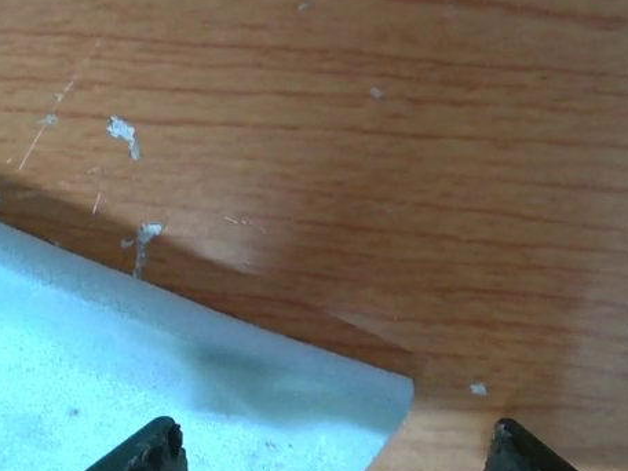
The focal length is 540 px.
Q: Tell me whether the light-blue cloth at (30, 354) is left or right of the end effector.
A: left
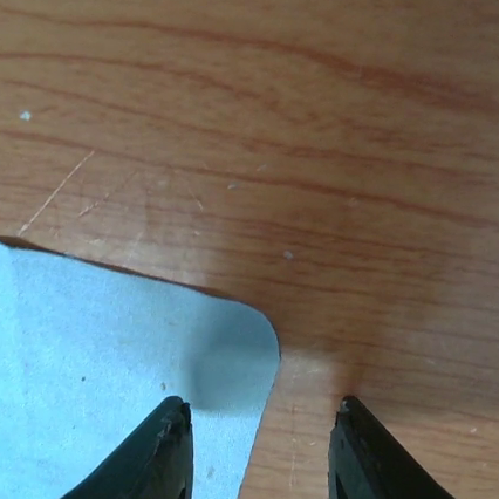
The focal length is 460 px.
Q: Tell me whether the light-blue cloth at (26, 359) is left or right of the end effector.
A: left
